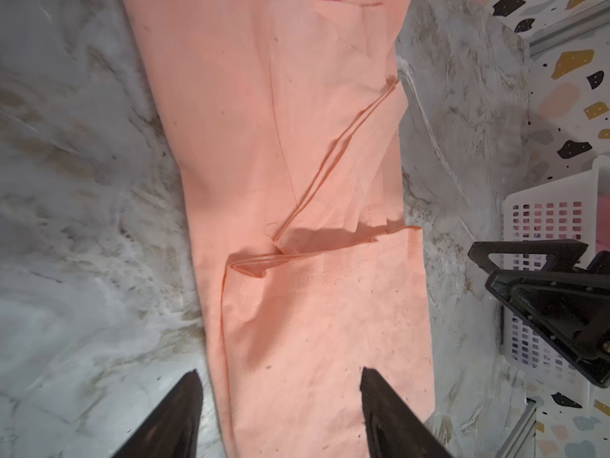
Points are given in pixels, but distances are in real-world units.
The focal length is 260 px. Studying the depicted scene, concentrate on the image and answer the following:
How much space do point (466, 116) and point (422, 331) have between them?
28.3cm

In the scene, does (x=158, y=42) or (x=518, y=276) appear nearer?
(x=158, y=42)

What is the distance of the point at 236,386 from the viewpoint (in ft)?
0.508

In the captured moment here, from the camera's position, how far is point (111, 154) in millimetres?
130

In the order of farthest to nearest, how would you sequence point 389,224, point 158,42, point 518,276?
point 389,224 → point 518,276 → point 158,42

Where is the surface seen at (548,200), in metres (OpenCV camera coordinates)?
(0.350, -0.037, 0.406)

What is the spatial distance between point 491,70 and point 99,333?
0.569 m

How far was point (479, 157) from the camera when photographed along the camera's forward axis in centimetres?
41.4

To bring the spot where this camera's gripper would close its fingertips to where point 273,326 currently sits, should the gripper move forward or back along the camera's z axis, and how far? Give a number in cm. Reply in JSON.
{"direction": "forward", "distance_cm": 7.6}

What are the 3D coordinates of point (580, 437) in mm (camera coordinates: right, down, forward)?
(562, 399, 560)

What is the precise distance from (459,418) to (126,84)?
0.526m

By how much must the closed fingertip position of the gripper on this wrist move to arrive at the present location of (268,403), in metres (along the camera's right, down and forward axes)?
(-0.016, 0.055, 0.076)

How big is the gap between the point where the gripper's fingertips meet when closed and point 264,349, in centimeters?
7.6

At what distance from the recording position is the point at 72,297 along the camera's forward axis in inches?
4.70

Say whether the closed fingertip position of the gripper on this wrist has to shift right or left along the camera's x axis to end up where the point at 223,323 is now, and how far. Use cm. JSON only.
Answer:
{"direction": "left", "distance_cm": 4.3}

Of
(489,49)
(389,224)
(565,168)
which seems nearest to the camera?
(389,224)

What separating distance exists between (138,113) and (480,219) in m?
0.460

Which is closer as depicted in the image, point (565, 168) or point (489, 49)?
point (489, 49)

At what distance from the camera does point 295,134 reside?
0.193m

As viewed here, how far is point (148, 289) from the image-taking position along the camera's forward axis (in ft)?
0.461

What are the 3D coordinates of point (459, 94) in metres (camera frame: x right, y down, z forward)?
(0.205, -0.167, 0.371)

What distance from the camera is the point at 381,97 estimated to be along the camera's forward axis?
0.796 feet

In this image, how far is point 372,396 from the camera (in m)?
0.081

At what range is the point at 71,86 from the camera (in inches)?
4.74

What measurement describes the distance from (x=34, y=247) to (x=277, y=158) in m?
0.143

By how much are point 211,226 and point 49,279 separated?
0.082 m

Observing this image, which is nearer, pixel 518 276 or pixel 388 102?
pixel 518 276
